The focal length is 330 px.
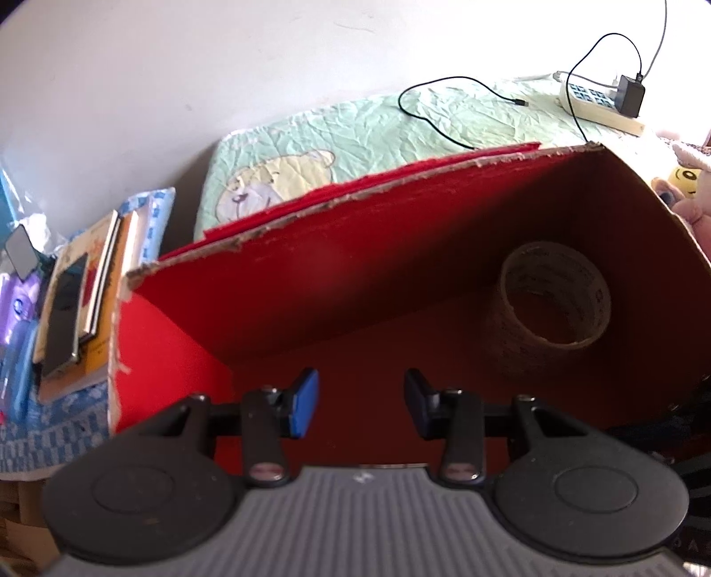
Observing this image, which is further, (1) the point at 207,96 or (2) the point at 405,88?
(2) the point at 405,88

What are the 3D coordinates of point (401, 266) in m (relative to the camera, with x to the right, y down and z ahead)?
(0.022, -0.017, 0.202)

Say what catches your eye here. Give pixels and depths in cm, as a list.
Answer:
- power strip [600,102]: 38.3 cm
- green bear-print quilt [356,133]: 41.6 cm
- red-lined cardboard box [338,275]: 19.0 cm

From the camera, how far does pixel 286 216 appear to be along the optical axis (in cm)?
14.5

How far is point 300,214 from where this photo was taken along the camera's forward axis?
0.476 ft

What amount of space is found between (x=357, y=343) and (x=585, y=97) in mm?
544

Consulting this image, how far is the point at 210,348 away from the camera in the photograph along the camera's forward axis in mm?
213

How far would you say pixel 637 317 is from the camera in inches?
6.63

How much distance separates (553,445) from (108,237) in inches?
19.60

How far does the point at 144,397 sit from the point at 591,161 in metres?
0.286

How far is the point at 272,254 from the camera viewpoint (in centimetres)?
15.9

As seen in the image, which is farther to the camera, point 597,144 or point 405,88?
point 405,88

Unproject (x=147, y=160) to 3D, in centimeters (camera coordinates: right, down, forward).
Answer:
(-38.3, -23.5, 45.2)

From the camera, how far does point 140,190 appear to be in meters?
0.492

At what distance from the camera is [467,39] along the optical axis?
1.376 ft

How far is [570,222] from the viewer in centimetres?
21.5

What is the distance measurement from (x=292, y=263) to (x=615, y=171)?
0.671 feet

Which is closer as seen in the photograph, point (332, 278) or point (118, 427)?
point (118, 427)
